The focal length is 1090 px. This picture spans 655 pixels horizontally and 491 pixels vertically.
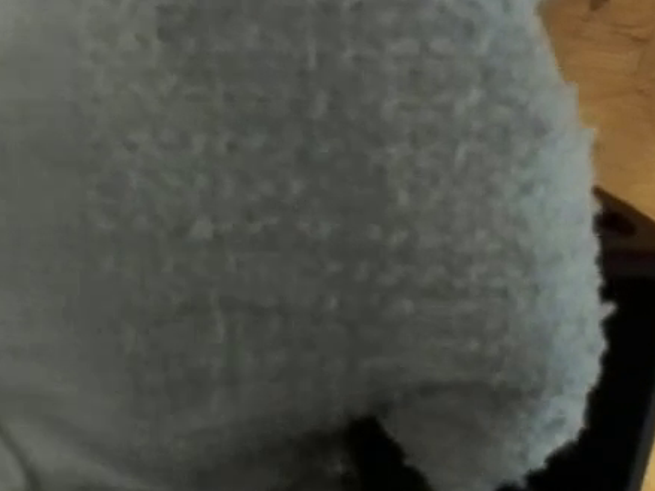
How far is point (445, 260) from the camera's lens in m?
0.16

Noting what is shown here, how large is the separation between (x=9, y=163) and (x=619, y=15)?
0.621 ft

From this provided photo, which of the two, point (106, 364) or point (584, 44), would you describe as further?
point (584, 44)

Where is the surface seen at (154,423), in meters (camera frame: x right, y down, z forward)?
(-0.026, 0.027, 0.162)

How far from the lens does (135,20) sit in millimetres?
156

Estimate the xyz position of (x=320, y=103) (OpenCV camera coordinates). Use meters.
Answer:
(-0.001, -0.020, 0.156)

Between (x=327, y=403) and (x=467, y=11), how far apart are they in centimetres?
5.9

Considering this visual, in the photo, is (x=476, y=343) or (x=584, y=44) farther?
(x=584, y=44)

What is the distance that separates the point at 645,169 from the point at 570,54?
0.04 meters

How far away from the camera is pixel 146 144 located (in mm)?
157

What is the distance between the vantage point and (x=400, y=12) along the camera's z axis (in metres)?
0.15

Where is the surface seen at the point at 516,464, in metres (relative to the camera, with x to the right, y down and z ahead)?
(0.026, 0.031, 0.153)

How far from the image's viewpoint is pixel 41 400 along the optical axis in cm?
16.3

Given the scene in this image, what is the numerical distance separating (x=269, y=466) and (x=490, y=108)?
6.1 centimetres

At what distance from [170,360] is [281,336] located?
0.055ft

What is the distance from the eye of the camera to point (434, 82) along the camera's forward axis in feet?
0.51

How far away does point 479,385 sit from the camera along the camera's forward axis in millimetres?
160

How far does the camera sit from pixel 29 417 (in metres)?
0.16

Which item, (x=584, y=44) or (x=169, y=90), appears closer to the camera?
(x=169, y=90)

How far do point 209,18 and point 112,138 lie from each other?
2.2 centimetres

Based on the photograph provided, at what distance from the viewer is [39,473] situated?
0.17m
